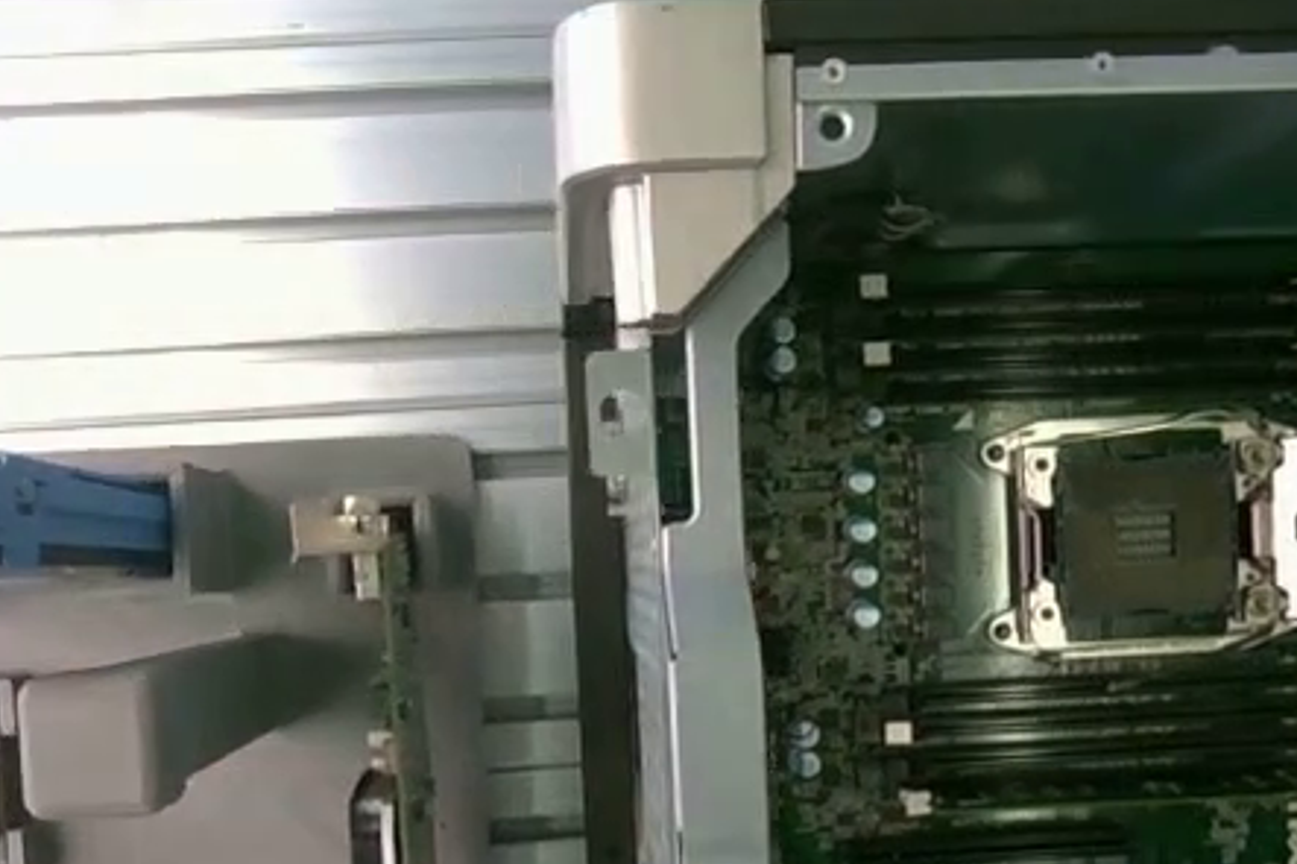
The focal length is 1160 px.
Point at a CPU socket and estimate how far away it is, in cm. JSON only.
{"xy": [1137, 511], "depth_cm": 36.2}
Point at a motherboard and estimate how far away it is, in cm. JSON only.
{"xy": [1152, 584], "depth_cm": 36.2}
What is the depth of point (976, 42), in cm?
20.8
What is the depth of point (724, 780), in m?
0.210
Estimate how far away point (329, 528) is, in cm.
24.9
